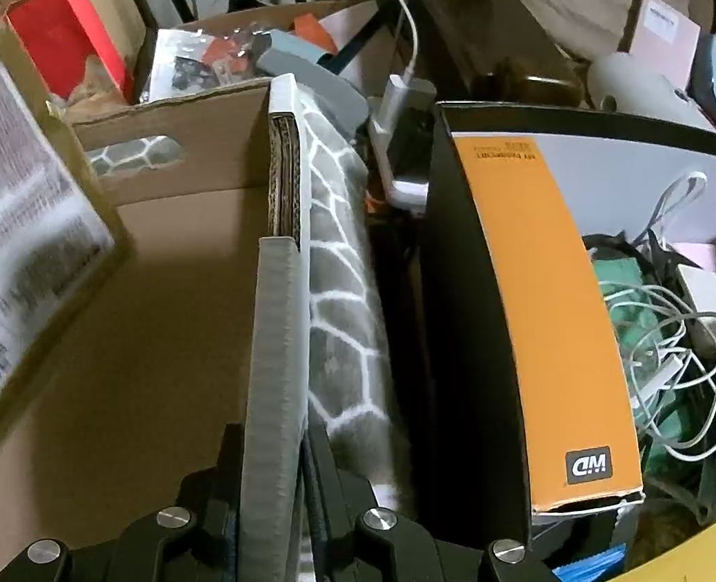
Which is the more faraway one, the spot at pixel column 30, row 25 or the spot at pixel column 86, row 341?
the spot at pixel column 30, row 25

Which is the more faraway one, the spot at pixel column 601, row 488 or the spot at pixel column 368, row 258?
the spot at pixel column 368, row 258

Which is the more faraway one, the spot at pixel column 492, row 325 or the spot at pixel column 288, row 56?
the spot at pixel column 288, row 56

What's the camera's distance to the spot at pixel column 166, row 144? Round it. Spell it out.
seventeen centimetres

